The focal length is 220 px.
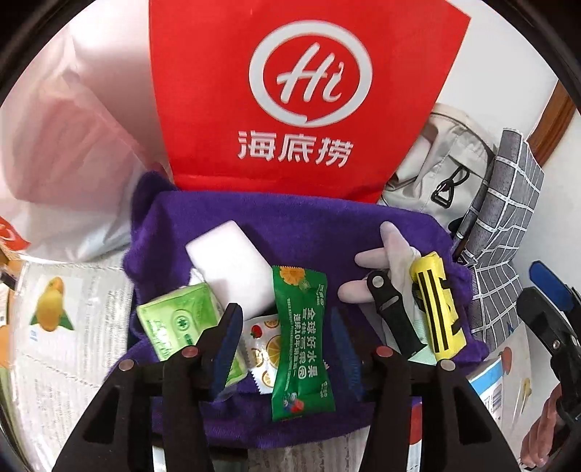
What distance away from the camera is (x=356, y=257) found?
22.8 cm

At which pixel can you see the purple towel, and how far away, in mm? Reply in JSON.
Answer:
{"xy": [326, 225], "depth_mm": 236}

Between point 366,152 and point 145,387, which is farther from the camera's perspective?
point 366,152

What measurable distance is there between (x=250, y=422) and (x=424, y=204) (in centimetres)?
29.8

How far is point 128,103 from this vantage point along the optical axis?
18.1 cm

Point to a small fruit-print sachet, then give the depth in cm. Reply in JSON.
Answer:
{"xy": [263, 349], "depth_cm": 15.7}

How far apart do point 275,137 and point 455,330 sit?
23.6cm

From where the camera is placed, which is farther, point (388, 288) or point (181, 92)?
point (388, 288)

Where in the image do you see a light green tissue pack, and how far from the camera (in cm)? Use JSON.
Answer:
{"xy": [181, 326], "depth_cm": 12.4}

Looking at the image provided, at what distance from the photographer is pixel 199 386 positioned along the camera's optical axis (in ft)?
0.206

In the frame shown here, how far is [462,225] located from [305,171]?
0.767 feet

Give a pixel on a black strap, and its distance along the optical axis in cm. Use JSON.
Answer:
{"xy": [394, 315], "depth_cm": 18.3}

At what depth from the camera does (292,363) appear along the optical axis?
156mm

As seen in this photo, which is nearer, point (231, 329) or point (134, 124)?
point (231, 329)

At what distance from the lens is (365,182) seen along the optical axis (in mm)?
212

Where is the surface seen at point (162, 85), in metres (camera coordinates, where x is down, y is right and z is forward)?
(-0.118, -0.088, 0.106)

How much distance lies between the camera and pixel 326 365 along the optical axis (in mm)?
172

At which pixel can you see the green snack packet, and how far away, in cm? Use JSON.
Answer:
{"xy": [301, 345], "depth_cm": 16.3}

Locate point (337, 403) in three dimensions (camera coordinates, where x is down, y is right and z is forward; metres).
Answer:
(0.127, 0.043, 0.153)

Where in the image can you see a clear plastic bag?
(65,152)

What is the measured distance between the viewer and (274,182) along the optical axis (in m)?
0.203

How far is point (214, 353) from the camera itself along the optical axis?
7.6 centimetres

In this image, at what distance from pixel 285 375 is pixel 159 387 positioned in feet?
0.353
